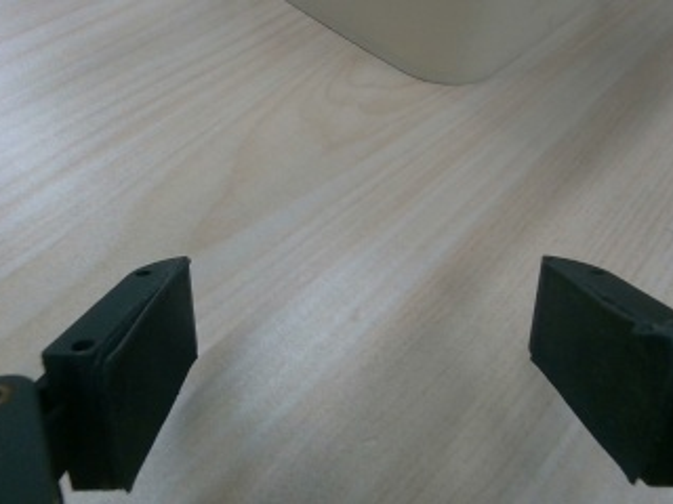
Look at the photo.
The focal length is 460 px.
Comparing pixel (402,36) with pixel (360,408), the nearer to the camera is pixel (360,408).
Straight-line distance, pixel (146,179) to pixel (623,274): 14.7 cm.
The nearer to the camera, of pixel (293,486) and pixel (146,179), is pixel (293,486).
The camera sees pixel (404,173) at a depth of 15.0 cm.
Taking depth into account, pixel (402,36) and pixel (293,486) are 14.9 cm apart.
